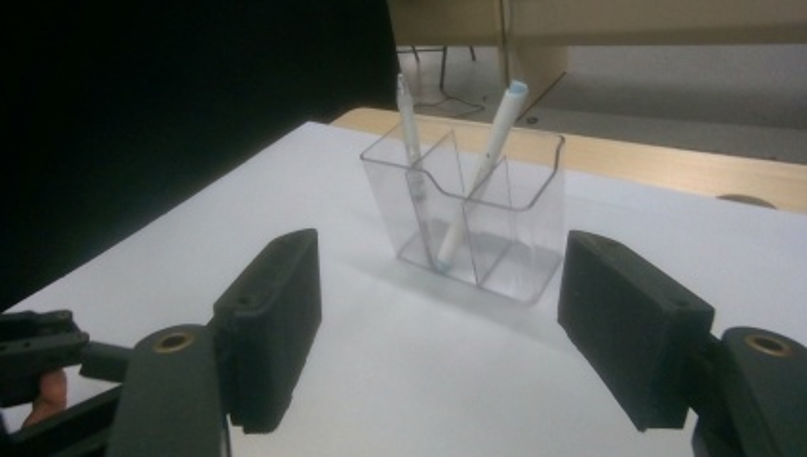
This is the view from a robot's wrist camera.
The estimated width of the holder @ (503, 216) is 0.134 m.
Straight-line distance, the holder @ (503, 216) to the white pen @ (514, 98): 0.076 m.
